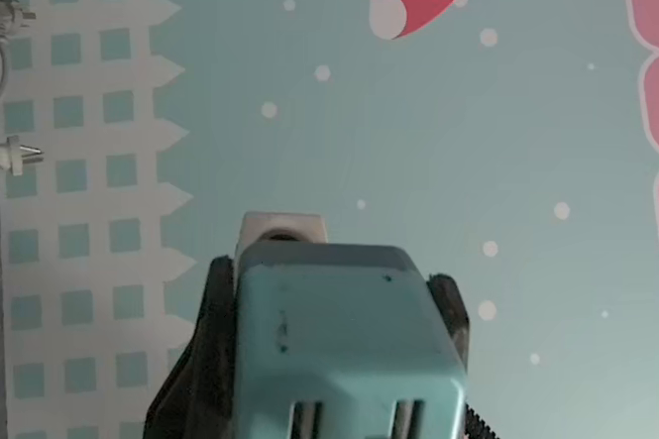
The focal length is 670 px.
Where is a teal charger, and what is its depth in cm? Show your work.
Pixel: (352, 371)
Edges: (235, 367), (464, 367)
Size in the image = 464 - 235 = 229 px
True size ≈ 4.1 cm
Depth = focal length · true size / size in the image = 670 · 4.1 / 229 = 12.0 cm
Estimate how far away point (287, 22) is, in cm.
68.2
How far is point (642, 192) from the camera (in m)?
0.665
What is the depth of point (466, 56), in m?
0.680
